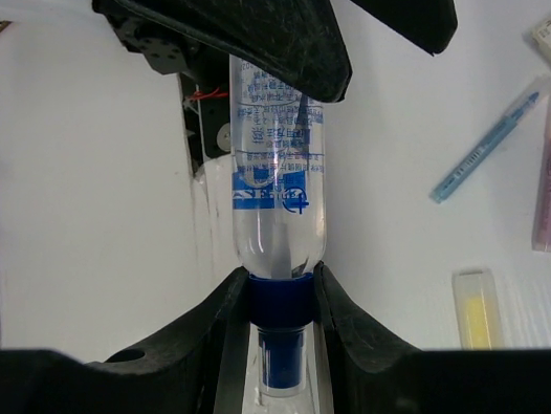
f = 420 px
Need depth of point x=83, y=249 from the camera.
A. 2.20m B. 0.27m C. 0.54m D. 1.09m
C.

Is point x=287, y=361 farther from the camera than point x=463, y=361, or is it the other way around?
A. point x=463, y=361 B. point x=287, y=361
B.

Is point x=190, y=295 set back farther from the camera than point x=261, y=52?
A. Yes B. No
A.

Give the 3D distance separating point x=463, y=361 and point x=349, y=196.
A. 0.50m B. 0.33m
B.

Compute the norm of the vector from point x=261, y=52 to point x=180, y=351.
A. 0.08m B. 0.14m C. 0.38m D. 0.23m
A.

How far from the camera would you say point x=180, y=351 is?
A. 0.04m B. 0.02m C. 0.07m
C.

